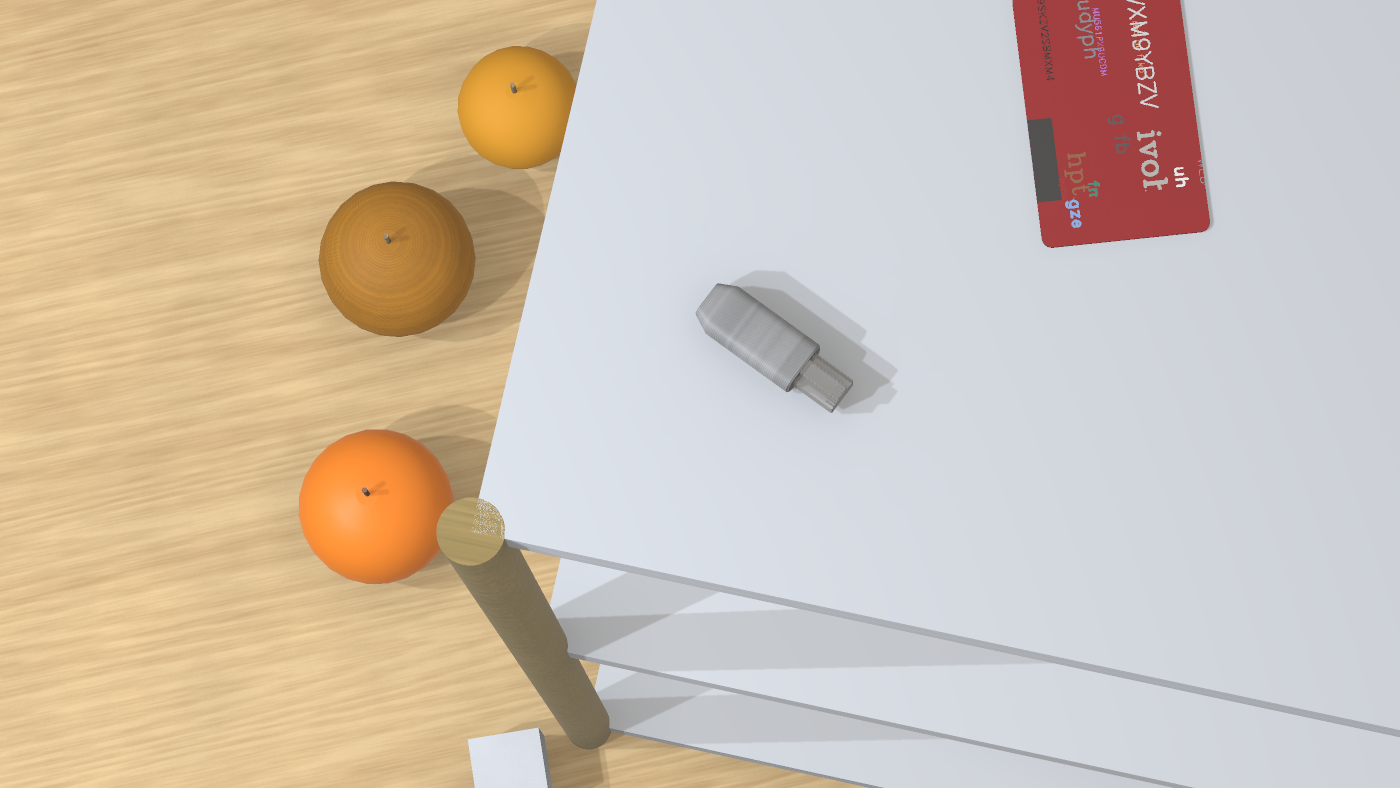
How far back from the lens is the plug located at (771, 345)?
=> 1.06 m
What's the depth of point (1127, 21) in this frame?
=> 1.09 m
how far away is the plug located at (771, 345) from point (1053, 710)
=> 0.31 m
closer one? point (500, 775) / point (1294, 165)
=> Point (1294, 165)
